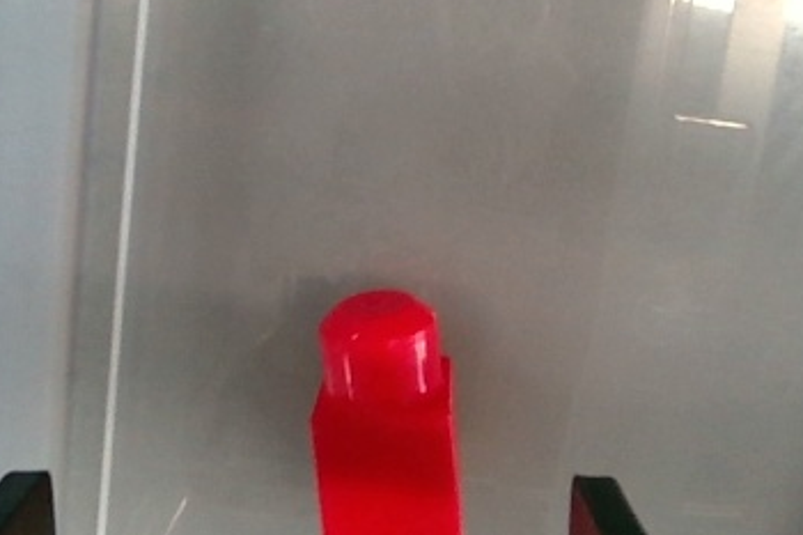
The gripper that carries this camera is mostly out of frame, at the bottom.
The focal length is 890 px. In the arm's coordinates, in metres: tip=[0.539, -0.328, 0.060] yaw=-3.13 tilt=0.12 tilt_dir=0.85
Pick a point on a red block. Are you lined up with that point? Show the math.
Red block: pixel (384, 430)
Where the gripper would land: (330, 456)
Offset right in the image: about 0.011 m
Offset up in the image: about 0.006 m
Image right, in the arm's axes = (cos(yaw), sin(yaw)) = (cos(-3.13), sin(-3.13)) = (-1.000, -0.012)
Image up, in the arm's axes = (-sin(yaw), cos(yaw)) = (0.012, -1.000)
Move = offset right * image right + offset up * image up = 0.011 * (-1.000, -0.012) + 0.006 * (0.012, -1.000) = (-0.011, -0.006) m
New position = tip + move = (0.539, -0.328) + (-0.011, -0.006) = (0.528, -0.334) m
Distance to move = sqrt((-0.011)^2 + (-0.006)^2) = 0.013 m
Lined up (within 0.02 m)? 0.013 < 0.02, so yes
